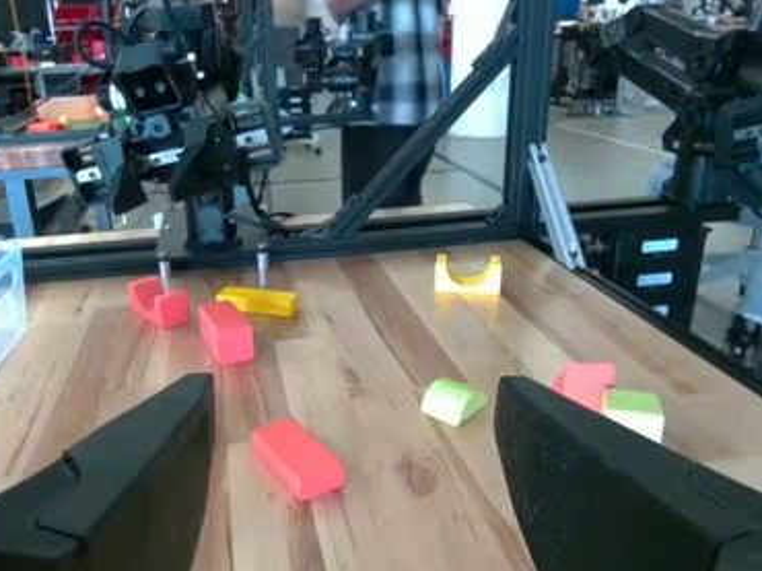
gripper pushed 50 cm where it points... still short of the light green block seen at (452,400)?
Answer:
No
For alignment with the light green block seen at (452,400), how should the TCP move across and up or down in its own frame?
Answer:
Move 0.082 m right and 0.158 m down.
